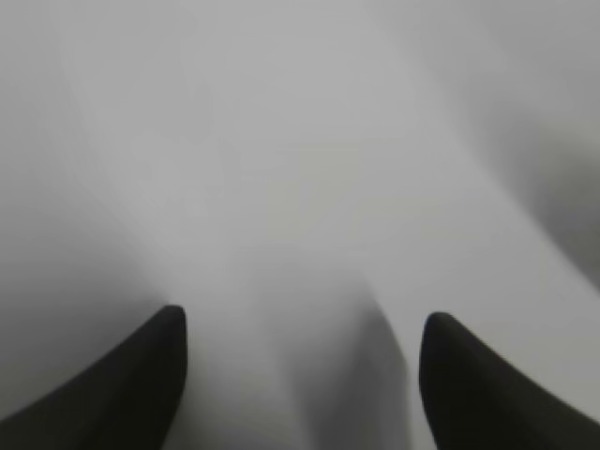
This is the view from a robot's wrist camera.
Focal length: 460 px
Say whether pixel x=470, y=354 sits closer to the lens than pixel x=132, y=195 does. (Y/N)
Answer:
Y
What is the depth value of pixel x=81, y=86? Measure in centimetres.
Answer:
approx. 16.9 centimeters
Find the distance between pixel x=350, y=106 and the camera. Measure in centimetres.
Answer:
approx. 18.8 centimeters
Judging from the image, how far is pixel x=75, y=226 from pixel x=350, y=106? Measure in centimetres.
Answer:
approx. 11.1 centimeters
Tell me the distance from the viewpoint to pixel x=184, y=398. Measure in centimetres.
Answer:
approx. 12.0 centimeters
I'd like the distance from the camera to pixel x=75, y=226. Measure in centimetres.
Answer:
approx. 13.9 centimeters
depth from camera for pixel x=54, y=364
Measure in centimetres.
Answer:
approx. 11.9 centimeters
